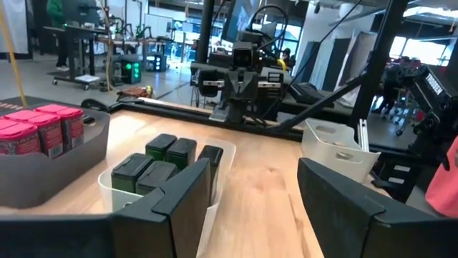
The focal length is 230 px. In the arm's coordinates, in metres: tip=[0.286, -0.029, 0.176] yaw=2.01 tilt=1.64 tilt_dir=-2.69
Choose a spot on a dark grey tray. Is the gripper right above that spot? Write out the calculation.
Dark grey tray: at (36, 175)
Going straight down, the gripper lands: below the picture
Offset right in the picture ≈ -0.241 m
Offset up in the picture ≈ 0.163 m
Picture right, in the arm's axes = (cos(yaw), sin(yaw)) = (cos(2.01), sin(2.01)) = (-0.425, 0.905)
Picture up, in the arm's axes = (-sin(yaw), cos(yaw)) = (-0.905, -0.425)
Move = offset right * picture right + offset up * picture up = -0.241 * (-0.425, 0.905) + 0.163 * (-0.905, -0.425) = (-0.045, -0.287) m
Goal = tip + move = (0.286, -0.029) + (-0.045, -0.287) = (0.241, -0.316) m
Distance to move = sqrt((-0.045)^2 + (-0.287)^2) = 0.291 m
Lined up (within 0.02 m)? 0.291 >= 0.02, so no
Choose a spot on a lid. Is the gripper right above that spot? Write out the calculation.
Lid: at (183, 146)
Going straight down, the gripper lands: below the picture
Offset right in the picture ≈ -0.071 m
Offset up in the picture ≈ 0.233 m
Picture right, in the arm's axes = (cos(yaw), sin(yaw)) = (cos(2.01), sin(2.01)) = (-0.425, 0.905)
Picture up, in the arm's axes = (-sin(yaw), cos(yaw)) = (-0.905, -0.425)
Move = offset right * picture right + offset up * picture up = -0.071 * (-0.425, 0.905) + 0.233 * (-0.905, -0.425) = (-0.181, -0.163) m
Goal = tip + move = (0.286, -0.029) + (-0.181, -0.163) = (0.105, -0.192) m
Distance to move = sqrt((-0.181)^2 + (-0.163)^2) = 0.244 m
Lined up (within 0.02 m)? 0.244 >= 0.02, so no
